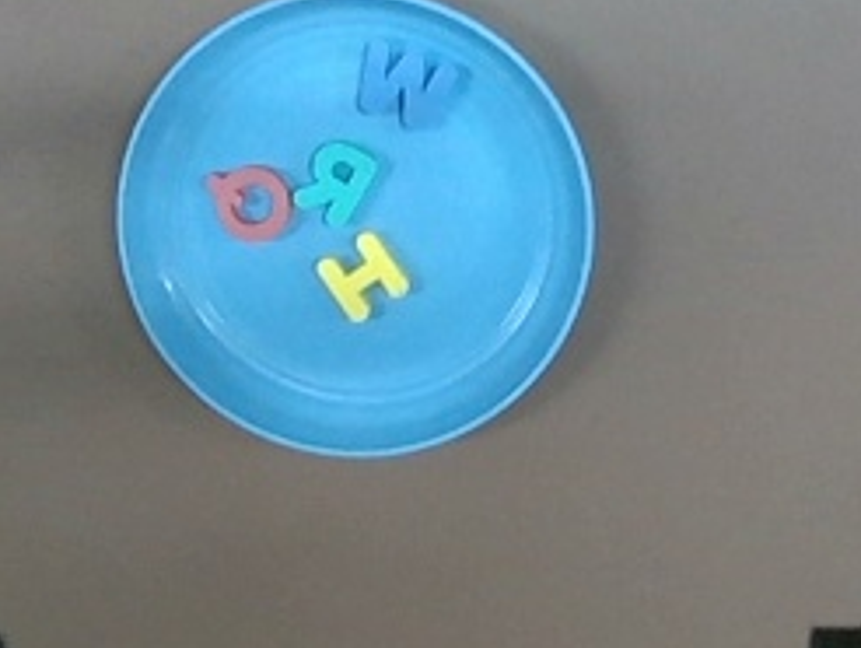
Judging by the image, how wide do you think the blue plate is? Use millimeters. About 197 mm
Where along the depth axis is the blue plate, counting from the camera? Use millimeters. About 578 mm
